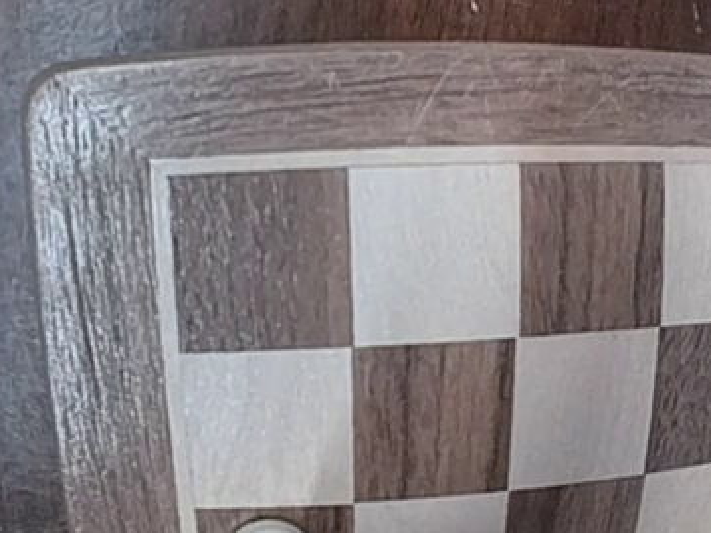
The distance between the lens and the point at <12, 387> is 5 inches.
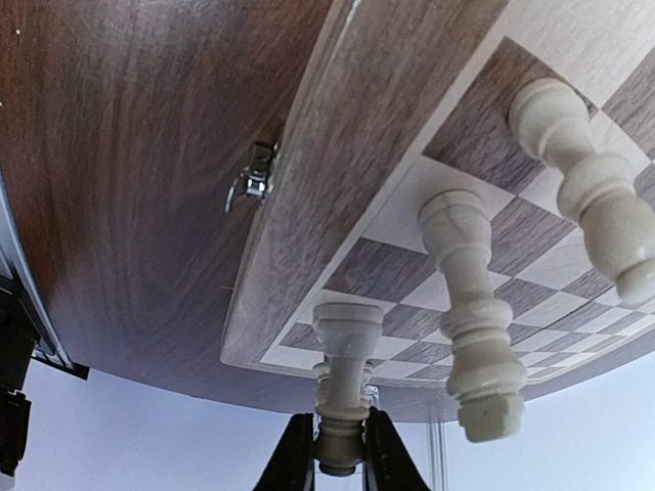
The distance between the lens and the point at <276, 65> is 3 inches.
